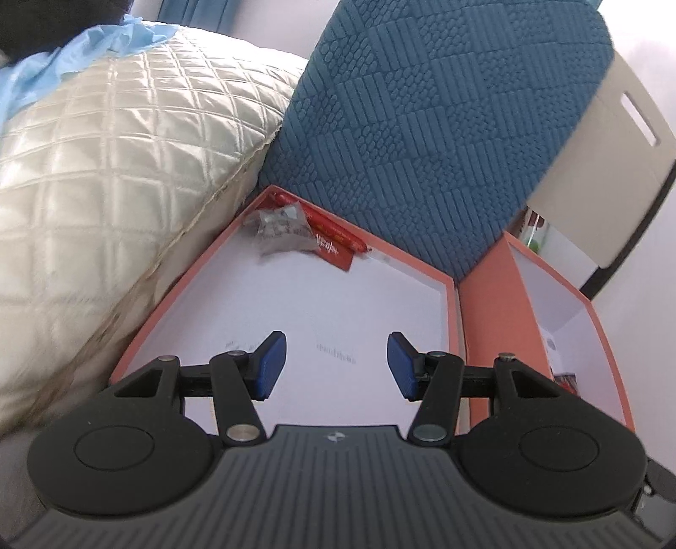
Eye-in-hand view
the red packet at pixel <334, 245> observed depth (inches) ... 17.1
the shallow pink lid at pixel <450, 296>/the deeper pink box at pixel <486, 321> farther from lens ... shallow pink lid
depth order the cream quilted bed at pixel <106, 169> vs the grey snack packet at pixel <279, 230> - farther ... grey snack packet
the tall blue quilted cushion at pixel <423, 127> range from camera (inches) ... 14.4
distance from camera to the spot at <375, 292> (inches) ... 16.4
